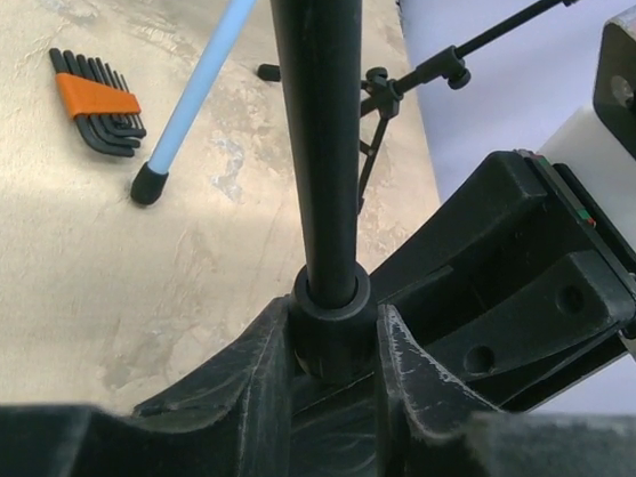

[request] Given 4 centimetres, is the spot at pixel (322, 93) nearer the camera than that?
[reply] Nope.
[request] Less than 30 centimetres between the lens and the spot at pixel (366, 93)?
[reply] Nope.
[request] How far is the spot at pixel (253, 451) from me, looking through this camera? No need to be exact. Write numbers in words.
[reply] Eight centimetres.
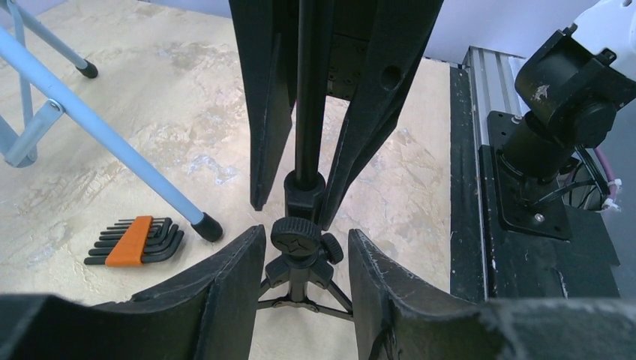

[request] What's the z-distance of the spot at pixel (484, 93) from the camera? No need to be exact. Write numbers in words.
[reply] Fifty centimetres.
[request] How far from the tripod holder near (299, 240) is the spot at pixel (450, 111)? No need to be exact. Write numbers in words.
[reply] Forty centimetres.
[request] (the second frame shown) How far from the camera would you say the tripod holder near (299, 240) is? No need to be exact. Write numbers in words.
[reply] Fourteen centimetres.
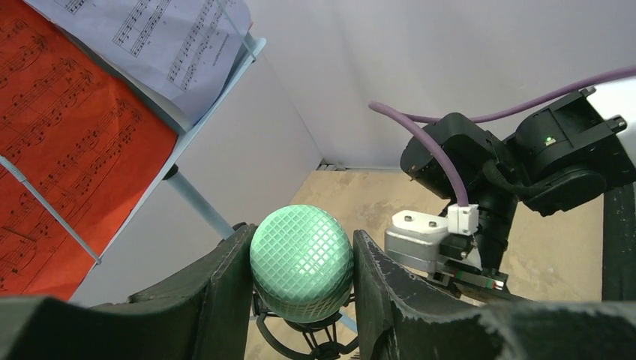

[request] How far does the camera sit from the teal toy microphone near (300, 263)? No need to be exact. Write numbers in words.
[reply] Eleven centimetres.
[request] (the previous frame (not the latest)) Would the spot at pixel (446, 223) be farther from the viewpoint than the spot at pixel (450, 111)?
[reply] Nope.
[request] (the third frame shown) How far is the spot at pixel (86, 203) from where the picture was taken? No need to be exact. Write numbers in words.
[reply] Twenty-seven centimetres.
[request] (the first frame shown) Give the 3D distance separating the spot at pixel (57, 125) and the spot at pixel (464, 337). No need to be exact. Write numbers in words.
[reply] Twenty-nine centimetres.
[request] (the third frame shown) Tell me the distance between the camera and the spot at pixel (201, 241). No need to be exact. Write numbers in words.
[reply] Seventy-five centimetres.
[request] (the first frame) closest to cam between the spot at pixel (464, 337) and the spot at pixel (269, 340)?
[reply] The spot at pixel (269, 340).
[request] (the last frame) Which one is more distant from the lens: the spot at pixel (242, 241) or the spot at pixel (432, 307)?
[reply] The spot at pixel (242, 241).
